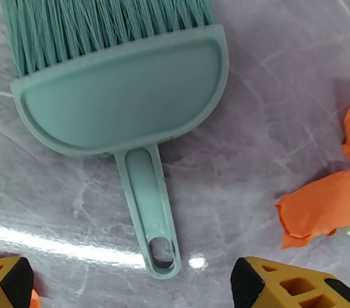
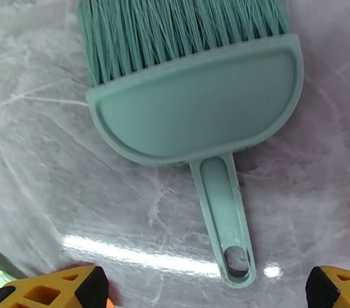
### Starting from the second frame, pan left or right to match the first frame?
right

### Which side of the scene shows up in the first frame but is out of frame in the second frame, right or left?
right

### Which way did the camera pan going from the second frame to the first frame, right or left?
right

